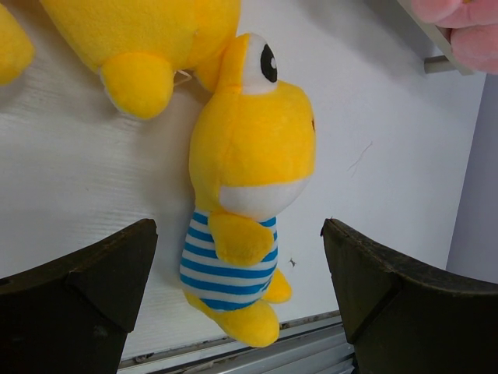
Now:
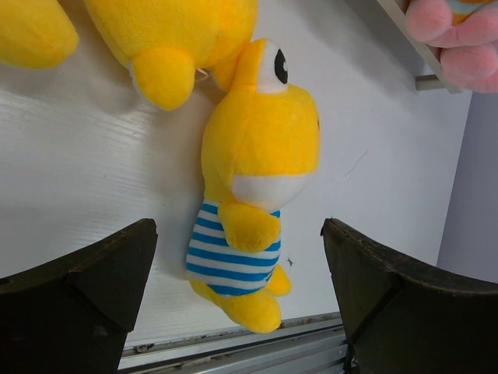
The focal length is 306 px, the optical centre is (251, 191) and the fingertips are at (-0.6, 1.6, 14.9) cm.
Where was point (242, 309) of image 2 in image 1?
[237, 324]
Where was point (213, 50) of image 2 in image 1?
[192, 50]
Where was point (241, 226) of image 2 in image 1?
[231, 239]
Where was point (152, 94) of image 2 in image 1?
[125, 104]
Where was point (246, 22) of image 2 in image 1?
[227, 16]
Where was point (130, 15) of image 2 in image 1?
[92, 19]
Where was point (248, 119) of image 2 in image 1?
[233, 125]
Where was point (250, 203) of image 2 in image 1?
[240, 214]
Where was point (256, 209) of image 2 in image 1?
[247, 219]
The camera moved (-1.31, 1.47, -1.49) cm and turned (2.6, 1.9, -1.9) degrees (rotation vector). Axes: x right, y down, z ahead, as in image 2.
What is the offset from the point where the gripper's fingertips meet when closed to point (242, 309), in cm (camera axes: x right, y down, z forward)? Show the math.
In image 1: (237, 324)
Lens distortion: small
Without the rotation = (237, 324) rotated by (-2.6, -1.9, 1.9) degrees = (222, 340)
Disparity in y = 340 − 309 = 31 px
Pixels from centre = 340 − 191 = 149 px
Depth = (focal length × move down − pixels from centre × move ahead) ÷ disparity = (306 × 1.47 − 149 × (-1.49)) ÷ 31 = (449.82 − (-222.01)) ÷ 31 = 671.83 ÷ 31 = 21.7 cm
Right of the camera = (x − centre x) × depth ÷ focal length = (242 − 251) × 21.7 ÷ 306 = -0.6 cm
Down from the camera = (y − centre y) × depth ÷ focal length = (309 − 191) × 21.7 ÷ 306 = 8.4 cm
From the fingertips = (right, down, depth) − fingertips = (-0.6, 8.4, 21.7) − (-0.6, 1.6, 14.9) = (0.0, 6.8, 6.8) cm
Between the fingers? no
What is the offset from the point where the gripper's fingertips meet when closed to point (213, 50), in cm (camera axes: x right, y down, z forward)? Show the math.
In image 1: (192, 50)
Lens distortion: small
Without the rotation = (192, 50) rotated by (-2.6, -1.9, 1.9) degrees = (187, 64)
Disparity in x = 187 − 213 = -26 px
Pixels from centre = 187 − 251 = -64 px
Depth = (focal length × move right − pixels from centre × move ahead) ÷ disparity = (306 × (-1.31) − (-64) × (-1.49)) ÷ (-26) = (-400.86 − 95.36) ÷ (-26) = -496.22 ÷ (-26) = 19.1 cm
Right of the camera = (x − centre x) × depth ÷ focal length = (213 − 251) × 19.1 ÷ 306 = -2.4 cm
Down from the camera = (y − centre y) × depth ÷ focal length = (50 − 191) × 19.1 ÷ 306 = -8.8 cm
From the fingertips = (right, down, depth) − fingertips = (-2.4, -8.8, 19.1) − (-0.6, 1.6, 14.9) = (-1.8, -10.4, 4.2) cm
Between the fingers? no
